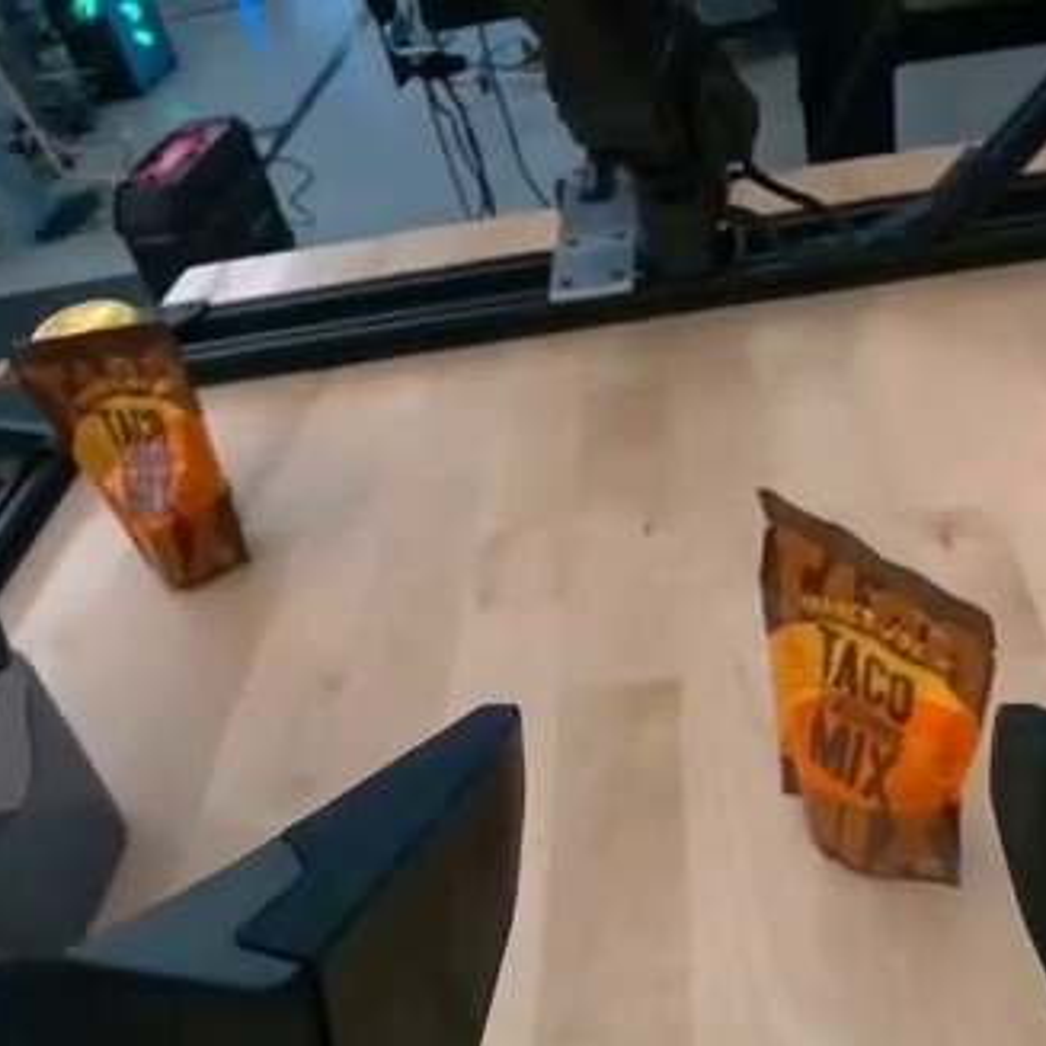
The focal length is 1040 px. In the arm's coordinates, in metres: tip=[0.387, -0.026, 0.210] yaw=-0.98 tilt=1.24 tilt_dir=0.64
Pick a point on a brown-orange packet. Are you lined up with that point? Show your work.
Brown-orange packet: at (871, 734)
Spot straight below the gripper: below the picture
Error right in the picture ≈ 0.029 m
Error up in the picture ≈ 0.132 m
Picture right, in the arm's axes = (cos(yaw), sin(yaw)) = (cos(-0.98), sin(-0.98)) = (0.557, -0.830)
Picture up, in the arm's axes = (-sin(yaw), cos(yaw)) = (0.830, 0.557)
Move = error right * picture right + error up * picture up = 0.029 * (0.557, -0.830) + 0.132 * (0.830, 0.557) = (0.126, 0.049) m
Goal = tip + move = (0.387, -0.026) + (0.126, 0.049) = (0.513, 0.023) m
Distance to move = sqrt(0.126^2 + 0.049^2) = 0.135 m
Lined up (within 0.02 m)? 0.135 >= 0.02, so no
